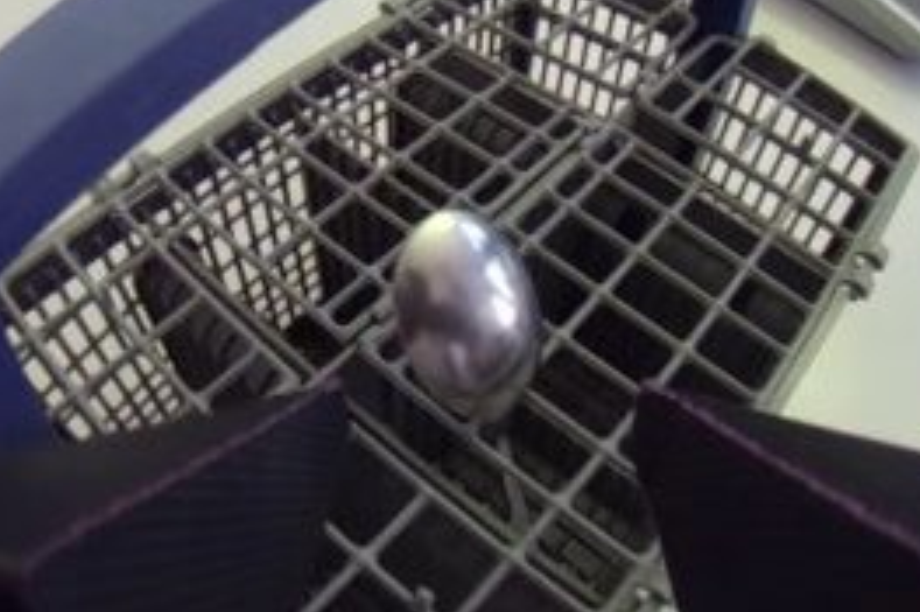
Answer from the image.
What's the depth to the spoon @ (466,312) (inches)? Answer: 5 in.
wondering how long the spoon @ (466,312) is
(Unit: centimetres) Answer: 4 cm.
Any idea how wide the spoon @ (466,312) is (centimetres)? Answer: 2 cm.
